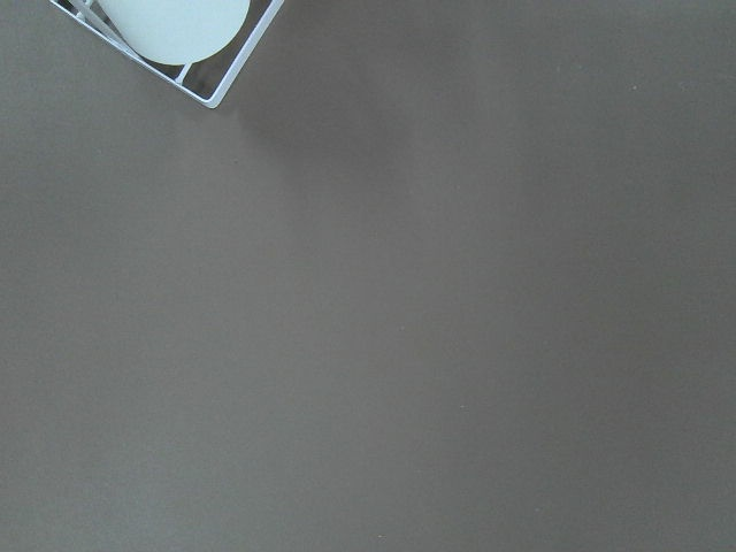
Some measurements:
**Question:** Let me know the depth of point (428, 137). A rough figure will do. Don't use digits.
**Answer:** three hundred seventy-four millimetres

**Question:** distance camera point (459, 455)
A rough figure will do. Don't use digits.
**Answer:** three hundred seventy-five millimetres

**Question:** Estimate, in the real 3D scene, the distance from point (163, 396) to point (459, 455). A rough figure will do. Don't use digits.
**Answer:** two hundred eleven millimetres

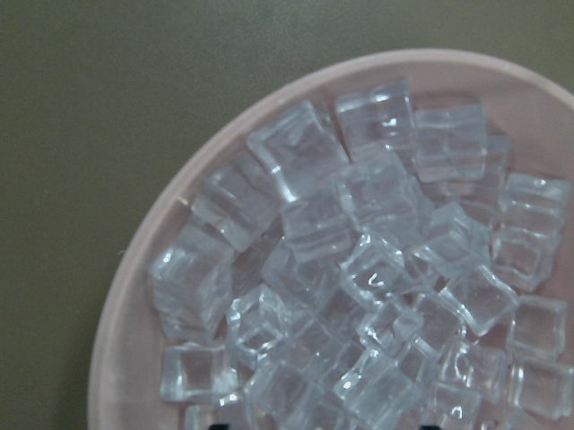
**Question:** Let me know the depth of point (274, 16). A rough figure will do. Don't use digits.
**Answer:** two hundred eight millimetres

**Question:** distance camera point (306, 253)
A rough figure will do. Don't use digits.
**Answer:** one hundred sixty-nine millimetres

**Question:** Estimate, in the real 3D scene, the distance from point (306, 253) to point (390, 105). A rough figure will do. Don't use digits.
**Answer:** seventy-three millimetres

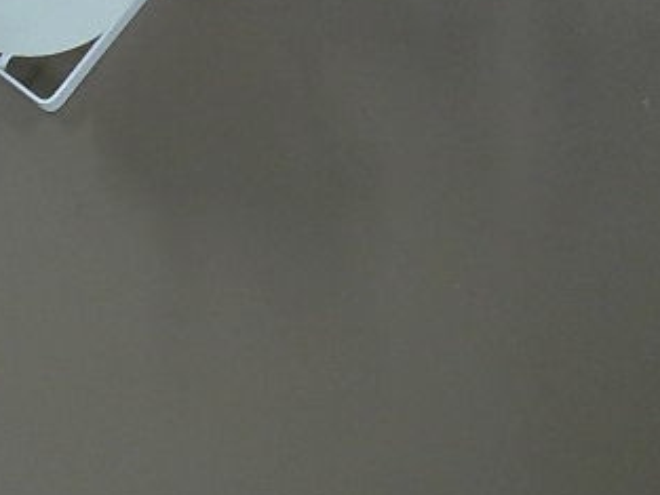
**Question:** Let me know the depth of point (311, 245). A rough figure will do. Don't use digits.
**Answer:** three hundred ninety-eight millimetres

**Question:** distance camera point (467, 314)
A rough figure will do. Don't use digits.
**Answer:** four hundred two millimetres

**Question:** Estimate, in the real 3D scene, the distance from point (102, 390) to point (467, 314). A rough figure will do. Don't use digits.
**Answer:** one hundred forty-nine millimetres

